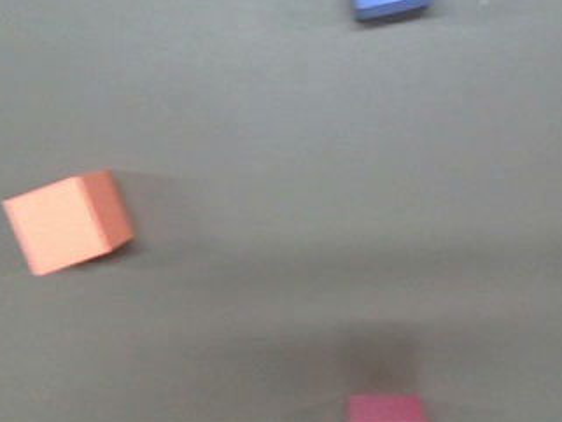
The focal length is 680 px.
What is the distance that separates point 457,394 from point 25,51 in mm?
450

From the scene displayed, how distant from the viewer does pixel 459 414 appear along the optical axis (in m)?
0.569

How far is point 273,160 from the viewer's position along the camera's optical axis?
546mm

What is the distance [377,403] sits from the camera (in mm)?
558

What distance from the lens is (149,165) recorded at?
1.822ft

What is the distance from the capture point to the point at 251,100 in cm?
54.0

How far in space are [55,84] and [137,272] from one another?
0.163 metres

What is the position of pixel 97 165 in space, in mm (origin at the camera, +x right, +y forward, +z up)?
(-147, 559, 36)

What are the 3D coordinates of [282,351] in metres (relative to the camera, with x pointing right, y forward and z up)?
(0.002, 0.573, -0.119)

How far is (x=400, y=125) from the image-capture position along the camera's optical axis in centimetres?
53.4

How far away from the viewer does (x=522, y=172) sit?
0.532m

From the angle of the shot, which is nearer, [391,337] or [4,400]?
[391,337]

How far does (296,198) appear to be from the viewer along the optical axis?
0.550 m

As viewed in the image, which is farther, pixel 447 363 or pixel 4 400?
pixel 4 400

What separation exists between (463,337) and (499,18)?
25.8cm

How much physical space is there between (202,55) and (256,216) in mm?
134

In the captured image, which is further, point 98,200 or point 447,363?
point 447,363

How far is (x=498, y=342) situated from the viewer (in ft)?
1.825

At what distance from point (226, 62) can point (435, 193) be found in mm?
195

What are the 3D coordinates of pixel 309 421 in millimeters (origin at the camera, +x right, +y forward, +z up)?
(25, 581, -182)

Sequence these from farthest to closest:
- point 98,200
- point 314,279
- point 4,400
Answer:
1. point 4,400
2. point 314,279
3. point 98,200

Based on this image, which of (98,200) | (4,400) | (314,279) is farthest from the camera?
(4,400)
